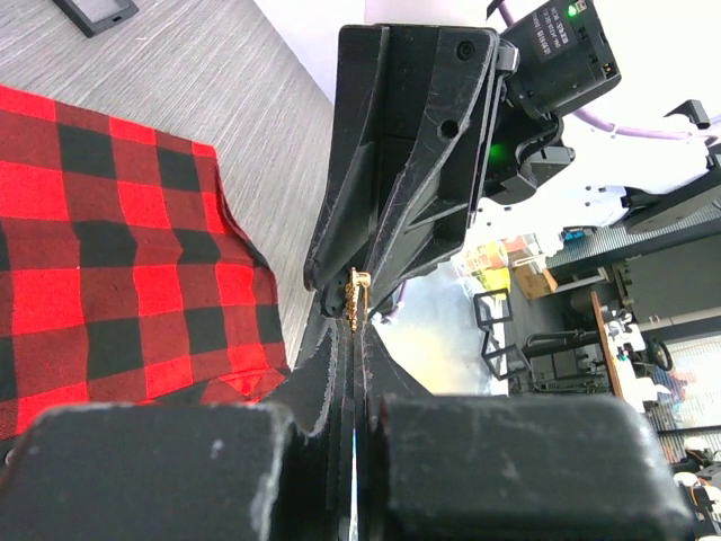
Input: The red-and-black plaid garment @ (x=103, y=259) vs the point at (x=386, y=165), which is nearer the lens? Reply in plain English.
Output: In the comparison between the red-and-black plaid garment @ (x=103, y=259) and the point at (x=386, y=165), the closer to the camera is the point at (x=386, y=165).
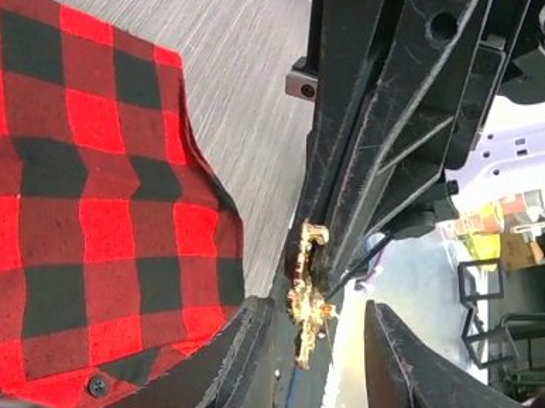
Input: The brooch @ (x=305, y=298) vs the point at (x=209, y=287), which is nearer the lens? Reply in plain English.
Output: In the comparison between the brooch @ (x=305, y=298) and the point at (x=209, y=287), the closer to the camera is the brooch @ (x=305, y=298).
